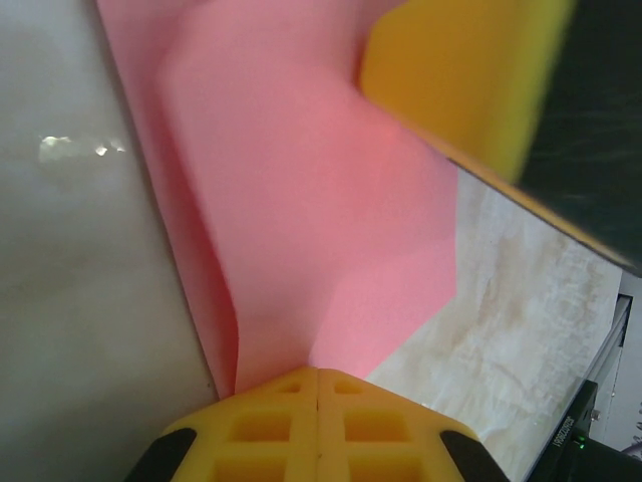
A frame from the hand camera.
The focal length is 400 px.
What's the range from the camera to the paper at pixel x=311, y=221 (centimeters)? The depth is 8.7 centimeters.
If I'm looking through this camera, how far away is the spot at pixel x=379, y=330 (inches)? It's roughly 4.5 inches from the lens.
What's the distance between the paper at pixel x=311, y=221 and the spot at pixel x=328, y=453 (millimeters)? They're about 46 millimeters apart.
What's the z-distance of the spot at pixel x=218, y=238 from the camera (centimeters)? The camera is 7.1 centimeters from the spot at pixel x=218, y=238.
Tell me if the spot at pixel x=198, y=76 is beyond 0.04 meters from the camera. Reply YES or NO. YES
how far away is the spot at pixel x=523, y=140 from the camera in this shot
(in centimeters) 5.2 centimeters.
